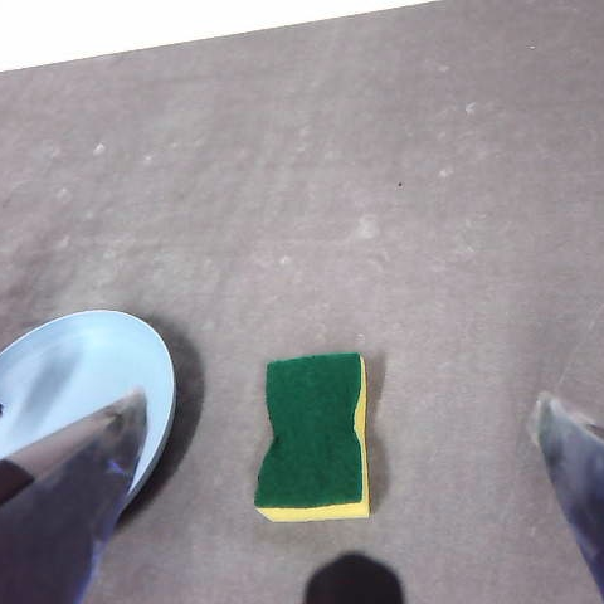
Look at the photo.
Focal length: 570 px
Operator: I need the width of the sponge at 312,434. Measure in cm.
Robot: 6.1 centimetres or so.
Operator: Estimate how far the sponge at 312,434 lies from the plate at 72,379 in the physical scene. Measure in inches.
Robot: Close to 9.0 inches.
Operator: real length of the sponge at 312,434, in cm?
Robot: 10.3 centimetres.
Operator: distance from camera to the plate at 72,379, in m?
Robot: Close to 0.465 metres.
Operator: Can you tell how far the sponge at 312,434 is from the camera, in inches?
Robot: Its depth is about 14.1 inches.
